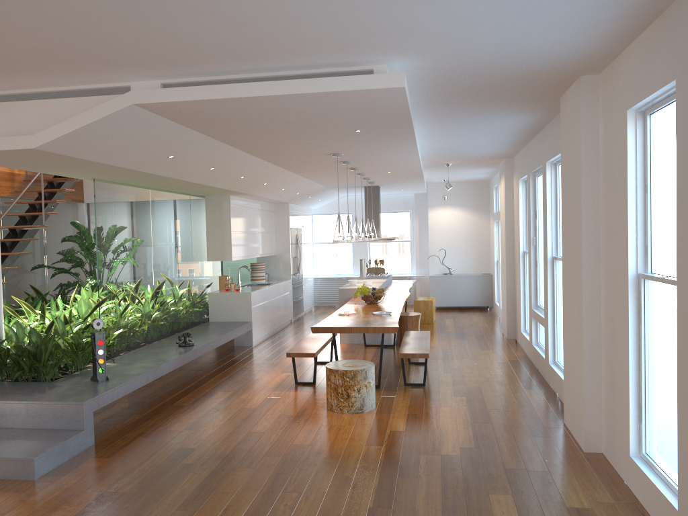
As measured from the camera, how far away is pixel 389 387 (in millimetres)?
6315

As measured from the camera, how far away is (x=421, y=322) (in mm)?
10683

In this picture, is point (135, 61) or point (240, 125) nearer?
point (135, 61)

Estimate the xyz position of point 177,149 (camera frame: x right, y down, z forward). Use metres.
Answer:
(-1.49, -0.97, 5.31)

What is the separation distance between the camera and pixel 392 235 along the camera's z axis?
1378cm

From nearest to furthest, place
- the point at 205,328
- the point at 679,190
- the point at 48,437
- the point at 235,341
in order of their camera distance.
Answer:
1. the point at 679,190
2. the point at 48,437
3. the point at 205,328
4. the point at 235,341

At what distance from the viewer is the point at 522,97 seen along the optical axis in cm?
487

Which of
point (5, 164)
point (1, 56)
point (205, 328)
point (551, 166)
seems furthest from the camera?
point (205, 328)

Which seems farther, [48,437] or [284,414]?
[284,414]

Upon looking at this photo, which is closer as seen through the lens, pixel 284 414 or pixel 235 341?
pixel 284 414

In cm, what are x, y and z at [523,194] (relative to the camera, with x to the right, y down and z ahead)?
(249, -88, 828)

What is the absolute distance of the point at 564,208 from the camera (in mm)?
4852

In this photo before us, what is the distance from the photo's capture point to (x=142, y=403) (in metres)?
5.93

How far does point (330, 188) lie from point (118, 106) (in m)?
7.48

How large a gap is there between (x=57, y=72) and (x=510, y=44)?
2826 millimetres

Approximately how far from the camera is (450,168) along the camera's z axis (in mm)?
10019

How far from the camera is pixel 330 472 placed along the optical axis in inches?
160

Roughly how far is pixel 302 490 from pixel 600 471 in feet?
6.53

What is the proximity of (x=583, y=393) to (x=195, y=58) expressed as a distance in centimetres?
350

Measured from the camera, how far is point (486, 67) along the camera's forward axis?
3948mm

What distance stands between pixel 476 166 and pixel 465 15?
7009mm

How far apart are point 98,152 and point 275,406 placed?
110 inches

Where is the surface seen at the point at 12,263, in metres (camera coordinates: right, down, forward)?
(-4.07, 0.07, 7.32)
